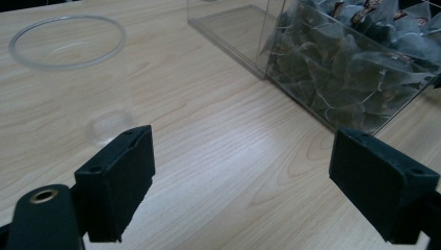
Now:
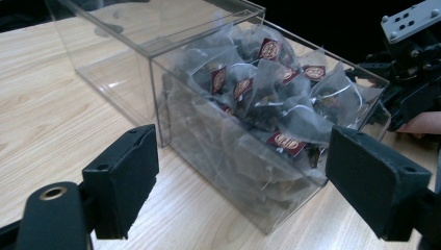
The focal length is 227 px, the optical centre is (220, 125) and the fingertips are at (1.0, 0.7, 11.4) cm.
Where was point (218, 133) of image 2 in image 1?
[333, 54]
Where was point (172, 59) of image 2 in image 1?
out of view
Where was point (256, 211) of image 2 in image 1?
[352, 125]
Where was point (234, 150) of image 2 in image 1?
[346, 66]
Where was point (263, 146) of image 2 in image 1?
[378, 56]
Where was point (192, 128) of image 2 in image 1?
[305, 54]
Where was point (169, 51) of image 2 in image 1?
out of view
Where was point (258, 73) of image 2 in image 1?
out of view
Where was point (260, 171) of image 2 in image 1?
[370, 80]
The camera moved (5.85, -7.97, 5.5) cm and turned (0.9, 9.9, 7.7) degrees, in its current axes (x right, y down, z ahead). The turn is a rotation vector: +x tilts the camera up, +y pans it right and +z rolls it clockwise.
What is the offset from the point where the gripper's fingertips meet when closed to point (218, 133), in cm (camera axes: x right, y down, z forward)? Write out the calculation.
Match in image 1: (333, 54)
Lens distortion: small
Without the rotation = (333, 54) rotated by (-0.9, -9.9, -7.7) degrees = (278, 51)
Shift in y = 51 - 133 = -82 px
Pixels from centre = 51 - 125 = -74 px
Depth = (focal length * move down - pixels from centre * move ahead) / shift = (227 * (-7.97) - (-74) * 5.5) / (-82) = (-1809.19 - (-407)) / (-82) = -1402.19 / (-82) = 17.1 cm
Right of the camera = (x - centre x) * depth / focal length = (218 - 220) * 17.1 / 227 = -0.2 cm
Down from the camera = (y - centre y) * depth / focal length = (133 - 125) * 17.1 / 227 = 0.6 cm
From the fingertips = (right, down, depth) - fingertips = (-0.2, 0.6, 17.1) - (1.0, 0.7, 11.4) = (-1.2, -0.1, 5.7) cm
Between the fingers? no
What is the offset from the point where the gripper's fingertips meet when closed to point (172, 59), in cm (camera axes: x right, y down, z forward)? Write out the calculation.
Match in image 1: out of view, so can't triangulate
Depth by eye ≈ 17.4 cm
Right of the camera = (x - centre x) * depth / focal length = (172 - 220) * 17.4 / 227 = -3.7 cm
Down from the camera = (y - centre y) * depth / focal length = (59 - 125) * 17.4 / 227 = -5.1 cm
From the fingertips = (right, down, depth) - fingertips = (-3.7, -5.1, 17.4) - (1.0, 0.7, 11.4) = (-4.7, -5.8, 6.0) cm
Between the fingers? no
